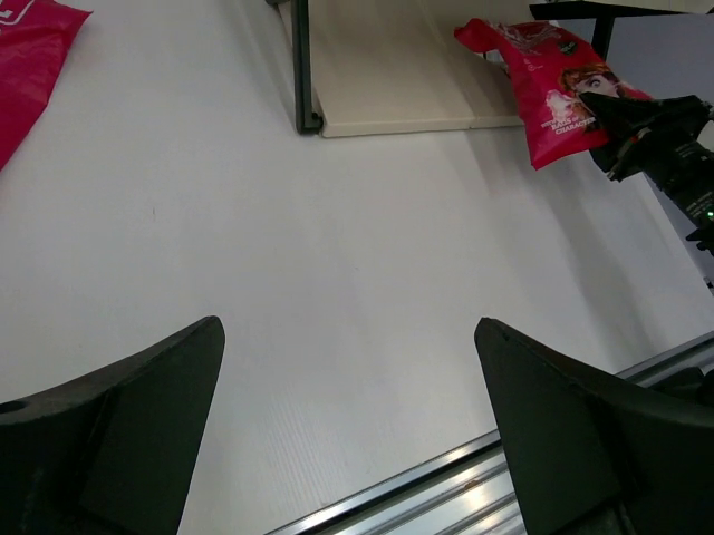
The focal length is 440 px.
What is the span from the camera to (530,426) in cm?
10.6

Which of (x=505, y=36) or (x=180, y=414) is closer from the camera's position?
(x=180, y=414)

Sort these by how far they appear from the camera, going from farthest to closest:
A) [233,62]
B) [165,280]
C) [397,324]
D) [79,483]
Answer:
[233,62] → [397,324] → [165,280] → [79,483]

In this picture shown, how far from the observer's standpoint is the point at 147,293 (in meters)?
0.407

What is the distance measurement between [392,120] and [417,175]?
0.251ft

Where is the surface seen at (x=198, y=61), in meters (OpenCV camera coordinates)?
(-0.194, -0.254, 0.521)

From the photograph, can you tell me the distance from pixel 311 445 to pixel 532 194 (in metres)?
0.459

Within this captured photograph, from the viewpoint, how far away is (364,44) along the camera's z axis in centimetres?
58.9

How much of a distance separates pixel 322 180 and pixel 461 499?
0.377 m

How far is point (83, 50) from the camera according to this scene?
0.476 metres

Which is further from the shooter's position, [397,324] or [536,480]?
[397,324]

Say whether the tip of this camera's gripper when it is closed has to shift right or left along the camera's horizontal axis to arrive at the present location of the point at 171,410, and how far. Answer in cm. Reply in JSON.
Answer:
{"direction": "left", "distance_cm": 4.4}

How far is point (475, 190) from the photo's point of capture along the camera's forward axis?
59.2cm

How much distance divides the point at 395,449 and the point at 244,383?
162 mm

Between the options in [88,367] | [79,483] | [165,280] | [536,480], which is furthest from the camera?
[165,280]

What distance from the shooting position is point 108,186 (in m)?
0.432

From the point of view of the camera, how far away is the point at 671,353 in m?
0.606

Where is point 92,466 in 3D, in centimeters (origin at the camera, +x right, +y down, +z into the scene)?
(-4.6, 3.4, 7.4)

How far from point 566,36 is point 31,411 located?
693 mm

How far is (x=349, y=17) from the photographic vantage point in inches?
23.60

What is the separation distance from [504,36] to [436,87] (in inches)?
4.11

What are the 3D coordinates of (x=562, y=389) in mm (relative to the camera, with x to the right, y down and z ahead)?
(42, 24, 90)

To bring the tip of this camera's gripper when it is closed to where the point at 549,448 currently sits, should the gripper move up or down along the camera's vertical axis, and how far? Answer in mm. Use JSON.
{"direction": "down", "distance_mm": 20}

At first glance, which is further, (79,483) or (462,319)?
(462,319)

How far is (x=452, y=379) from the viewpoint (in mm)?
478

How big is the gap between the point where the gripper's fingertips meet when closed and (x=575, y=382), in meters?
0.077

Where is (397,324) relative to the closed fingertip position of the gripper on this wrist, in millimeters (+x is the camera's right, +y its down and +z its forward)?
(45, 39, 331)
